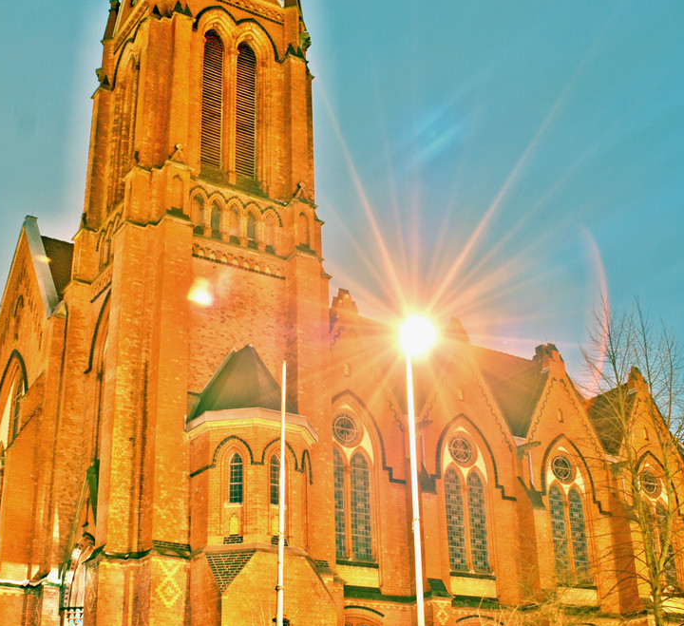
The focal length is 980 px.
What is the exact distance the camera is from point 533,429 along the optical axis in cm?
4106

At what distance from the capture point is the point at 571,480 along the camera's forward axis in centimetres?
4194

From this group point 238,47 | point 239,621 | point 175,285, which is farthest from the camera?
point 238,47

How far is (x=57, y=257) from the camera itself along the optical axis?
42.2m

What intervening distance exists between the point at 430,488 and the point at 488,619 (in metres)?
5.20

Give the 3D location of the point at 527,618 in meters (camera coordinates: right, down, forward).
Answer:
(6.88, 11.33, 36.26)

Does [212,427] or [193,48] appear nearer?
[212,427]

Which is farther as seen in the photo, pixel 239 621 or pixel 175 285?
pixel 175 285

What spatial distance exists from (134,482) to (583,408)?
21572 mm

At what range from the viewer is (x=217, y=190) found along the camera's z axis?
122 ft

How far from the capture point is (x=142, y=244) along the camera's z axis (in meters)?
34.5

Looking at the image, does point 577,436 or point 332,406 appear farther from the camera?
point 577,436

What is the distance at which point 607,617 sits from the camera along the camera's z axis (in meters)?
38.8

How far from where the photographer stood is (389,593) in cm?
3447

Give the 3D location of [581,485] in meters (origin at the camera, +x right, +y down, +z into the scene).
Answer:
(10.35, 7.46, 42.14)

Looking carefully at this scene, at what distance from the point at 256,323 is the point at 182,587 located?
10.2 meters

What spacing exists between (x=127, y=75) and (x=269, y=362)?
14853mm

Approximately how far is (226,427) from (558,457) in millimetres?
17219

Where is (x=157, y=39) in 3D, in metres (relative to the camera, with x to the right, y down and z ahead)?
(-7.12, -10.55, 38.23)

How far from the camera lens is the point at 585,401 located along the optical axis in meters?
45.1

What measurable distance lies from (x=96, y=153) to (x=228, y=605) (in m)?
21.0

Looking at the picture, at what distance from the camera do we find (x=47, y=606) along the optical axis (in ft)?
106

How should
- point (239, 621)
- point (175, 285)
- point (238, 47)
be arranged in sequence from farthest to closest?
1. point (238, 47)
2. point (175, 285)
3. point (239, 621)
